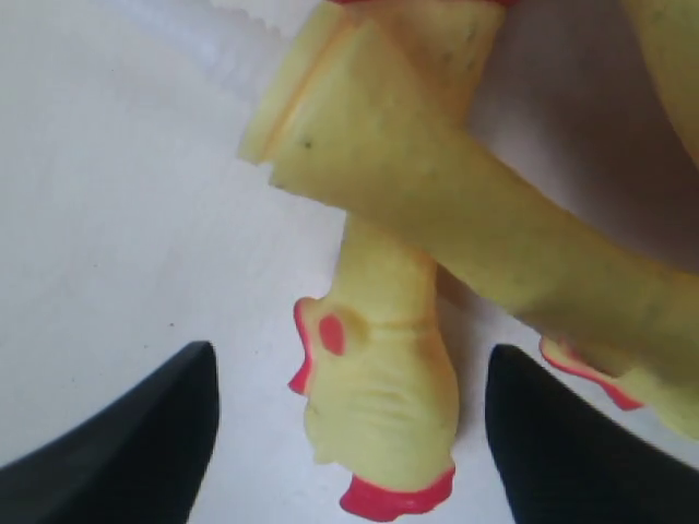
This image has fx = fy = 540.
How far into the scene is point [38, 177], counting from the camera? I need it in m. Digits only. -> 0.222
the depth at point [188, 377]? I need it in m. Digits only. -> 0.099
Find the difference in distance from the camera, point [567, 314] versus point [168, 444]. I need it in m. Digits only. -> 0.024
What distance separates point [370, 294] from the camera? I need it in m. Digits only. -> 0.144
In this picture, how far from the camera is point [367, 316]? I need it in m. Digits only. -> 0.145
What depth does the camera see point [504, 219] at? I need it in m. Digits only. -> 0.109
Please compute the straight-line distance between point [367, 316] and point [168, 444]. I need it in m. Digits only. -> 0.066
